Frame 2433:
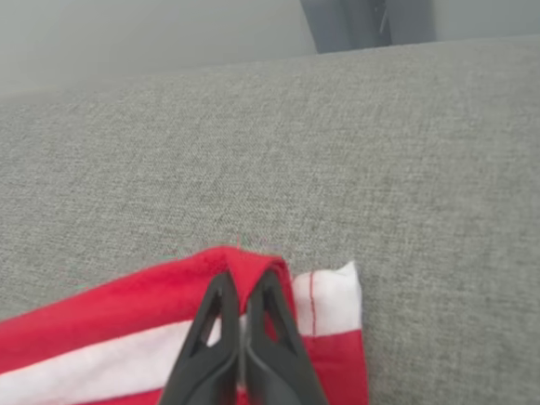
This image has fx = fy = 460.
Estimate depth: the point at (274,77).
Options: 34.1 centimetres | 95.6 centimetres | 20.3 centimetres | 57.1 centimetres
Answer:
20.3 centimetres
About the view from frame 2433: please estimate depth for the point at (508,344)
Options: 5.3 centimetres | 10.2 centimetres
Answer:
10.2 centimetres
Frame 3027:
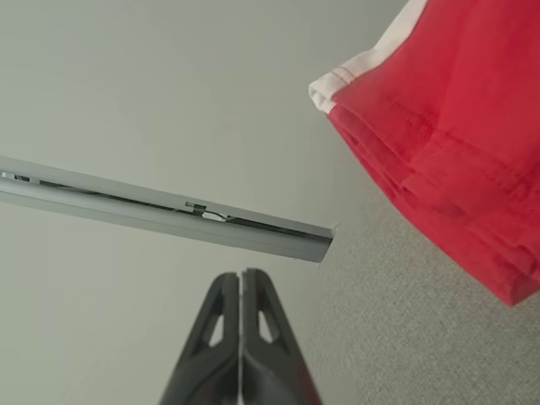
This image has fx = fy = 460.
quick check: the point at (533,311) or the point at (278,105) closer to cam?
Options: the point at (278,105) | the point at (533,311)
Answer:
the point at (533,311)
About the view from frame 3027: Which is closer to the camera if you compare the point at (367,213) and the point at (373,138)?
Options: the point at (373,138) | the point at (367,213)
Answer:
the point at (373,138)
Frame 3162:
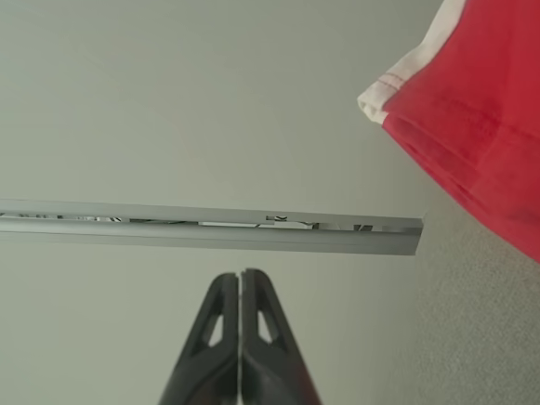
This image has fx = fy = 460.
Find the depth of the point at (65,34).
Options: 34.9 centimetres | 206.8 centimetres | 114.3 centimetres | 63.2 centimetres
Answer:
63.2 centimetres
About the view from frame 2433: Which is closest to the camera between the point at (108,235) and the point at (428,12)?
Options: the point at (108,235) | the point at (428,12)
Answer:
the point at (108,235)
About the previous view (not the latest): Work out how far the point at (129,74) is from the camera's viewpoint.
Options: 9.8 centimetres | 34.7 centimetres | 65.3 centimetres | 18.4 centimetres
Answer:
65.3 centimetres
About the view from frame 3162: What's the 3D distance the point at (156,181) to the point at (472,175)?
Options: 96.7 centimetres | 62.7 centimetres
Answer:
62.7 centimetres
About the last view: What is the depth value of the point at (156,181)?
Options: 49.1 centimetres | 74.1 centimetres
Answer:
74.1 centimetres
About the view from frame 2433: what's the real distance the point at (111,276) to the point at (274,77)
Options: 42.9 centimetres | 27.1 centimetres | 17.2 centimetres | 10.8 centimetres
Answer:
10.8 centimetres
